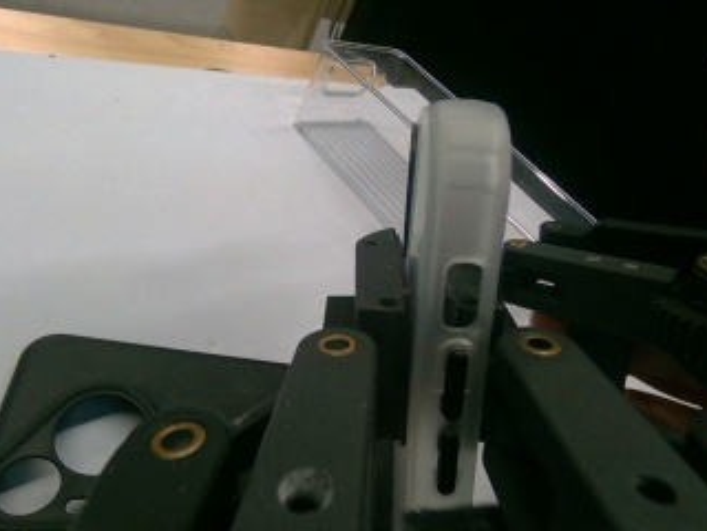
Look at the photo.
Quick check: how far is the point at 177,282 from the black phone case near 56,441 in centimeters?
9.5
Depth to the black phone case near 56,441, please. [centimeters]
16.9
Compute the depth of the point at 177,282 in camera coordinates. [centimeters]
24.6
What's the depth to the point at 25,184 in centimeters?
24.6
